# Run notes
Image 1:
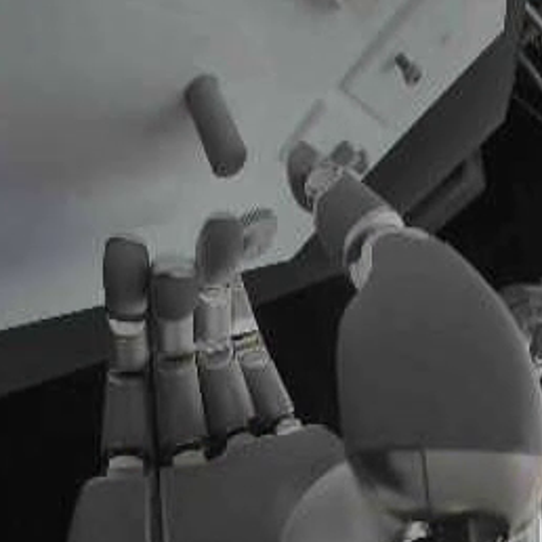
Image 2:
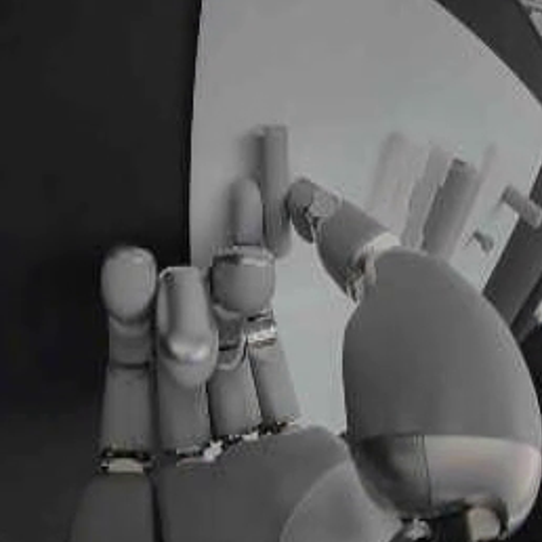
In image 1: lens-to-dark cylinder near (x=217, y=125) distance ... 10.8 cm
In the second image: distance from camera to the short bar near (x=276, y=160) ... 11.1 cm
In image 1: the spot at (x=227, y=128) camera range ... 10.7 cm
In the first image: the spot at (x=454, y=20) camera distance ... 15.7 cm
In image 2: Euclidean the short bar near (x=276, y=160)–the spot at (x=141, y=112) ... 5.8 cm
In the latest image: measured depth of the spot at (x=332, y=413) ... 29.9 cm
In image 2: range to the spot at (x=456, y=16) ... 11.7 cm
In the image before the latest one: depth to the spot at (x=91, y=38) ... 8.4 cm
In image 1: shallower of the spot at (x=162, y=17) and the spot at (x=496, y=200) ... the spot at (x=162, y=17)
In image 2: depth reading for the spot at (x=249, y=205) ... 12.4 cm
